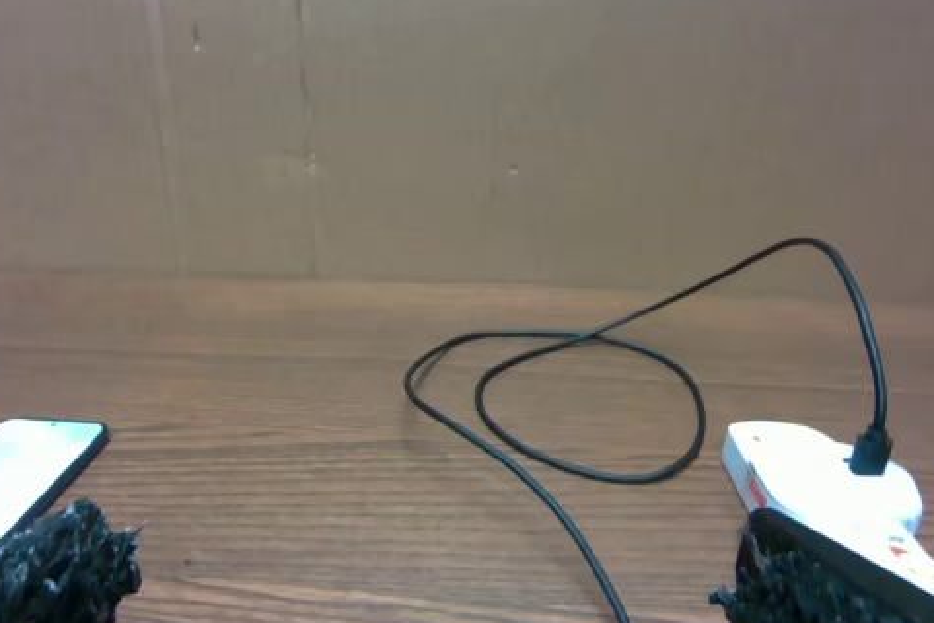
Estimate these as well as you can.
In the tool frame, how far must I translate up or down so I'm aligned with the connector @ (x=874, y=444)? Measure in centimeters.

Down by 10.8 cm

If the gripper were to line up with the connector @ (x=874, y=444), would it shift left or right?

Right

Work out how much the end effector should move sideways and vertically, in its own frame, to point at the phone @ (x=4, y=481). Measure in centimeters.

Left by 25.2 cm, then down by 17.4 cm

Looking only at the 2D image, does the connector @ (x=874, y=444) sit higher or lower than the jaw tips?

Higher

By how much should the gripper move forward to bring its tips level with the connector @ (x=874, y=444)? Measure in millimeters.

168 mm

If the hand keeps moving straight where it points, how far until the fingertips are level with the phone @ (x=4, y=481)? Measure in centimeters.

21.7 cm

